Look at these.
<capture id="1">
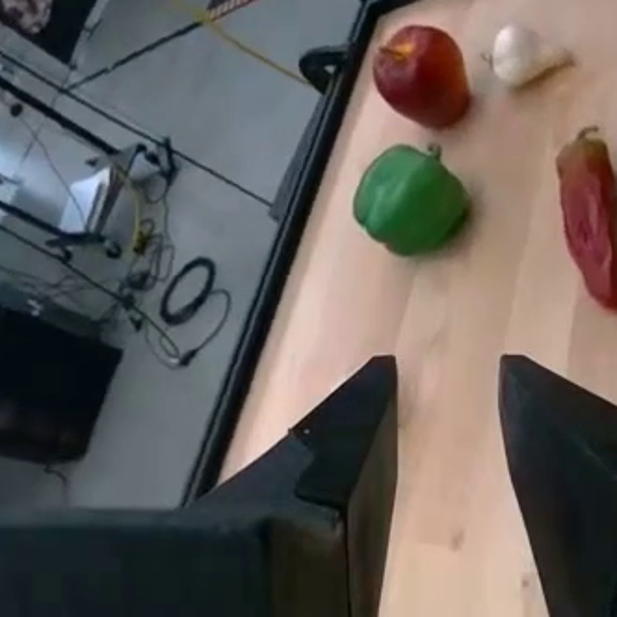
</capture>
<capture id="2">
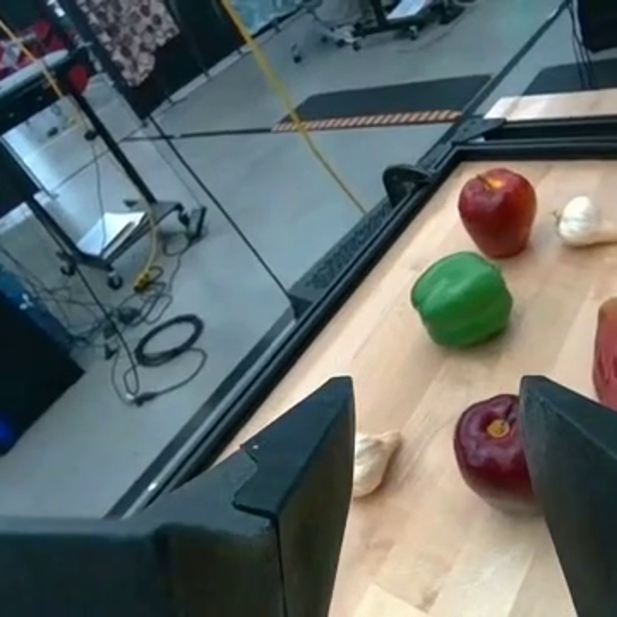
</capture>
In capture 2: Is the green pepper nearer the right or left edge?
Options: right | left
right
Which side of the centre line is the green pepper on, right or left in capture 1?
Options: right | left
right
